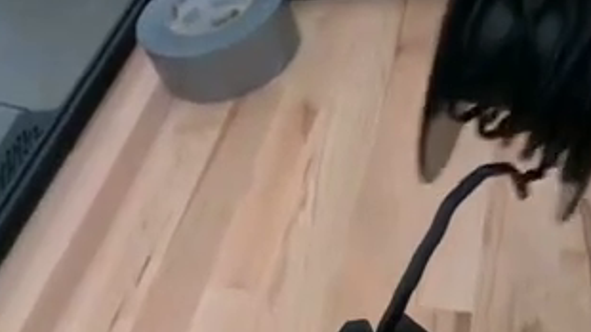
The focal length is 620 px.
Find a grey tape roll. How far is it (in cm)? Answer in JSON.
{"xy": [218, 37], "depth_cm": 50.1}
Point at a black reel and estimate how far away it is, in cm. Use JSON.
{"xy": [550, 14], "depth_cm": 14.0}
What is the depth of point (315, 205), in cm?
43.8
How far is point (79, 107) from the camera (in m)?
0.548
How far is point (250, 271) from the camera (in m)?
0.417
